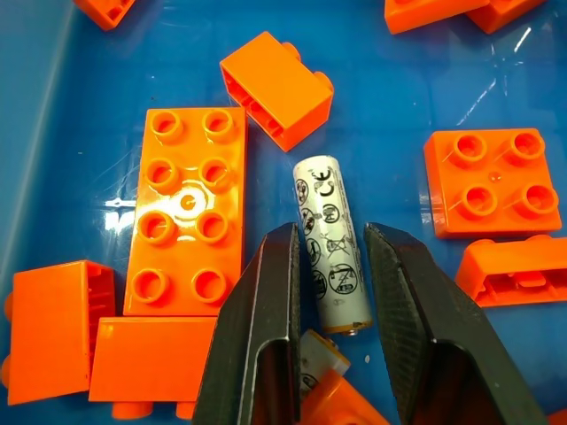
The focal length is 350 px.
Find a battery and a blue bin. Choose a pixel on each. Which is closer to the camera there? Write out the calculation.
Battery: pixel (330, 243), depth ≈ 9.8 cm
Blue bin: pixel (53, 106), depth ≈ 11.9 cm
Compare the depths: 9.8 < 11.9
Closer: battery
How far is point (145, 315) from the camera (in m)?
0.09
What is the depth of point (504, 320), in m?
0.10
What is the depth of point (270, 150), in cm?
11.5
